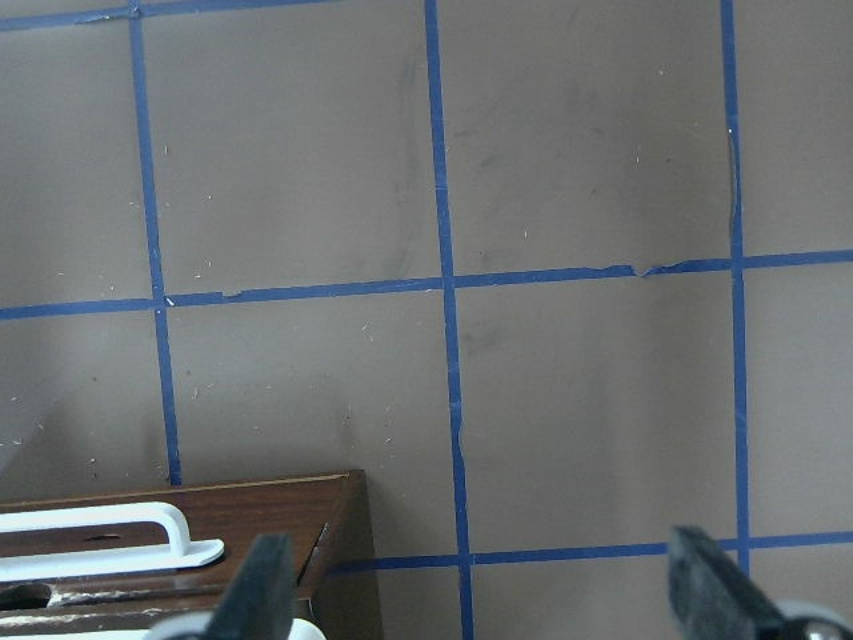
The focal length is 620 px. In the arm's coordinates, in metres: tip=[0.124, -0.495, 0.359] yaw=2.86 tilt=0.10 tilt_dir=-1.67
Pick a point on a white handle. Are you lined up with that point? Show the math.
White handle: pixel (181, 552)
Where the gripper would land: (455, 385)
Error right in the picture ≈ -0.181 m
Error up in the picture ≈ -0.090 m
Picture right, in the arm's axes = (cos(yaw), sin(yaw)) = (cos(2.86), sin(2.86)) = (-0.961, 0.278)
Picture up, in the arm's axes = (-sin(yaw), cos(yaw)) = (-0.278, -0.961)
Move = error right * picture right + error up * picture up = -0.181 * (-0.961, 0.278) + (-0.090) * (-0.278, -0.961) = (0.199, 0.036) m
New position = tip + move = (0.124, -0.495) + (0.199, 0.036) = (0.323, -0.459) m
Distance to move = sqrt(0.199^2 + 0.036^2) = 0.202 m
Lined up (within 0.02 m)? 0.202 >= 0.02, so no
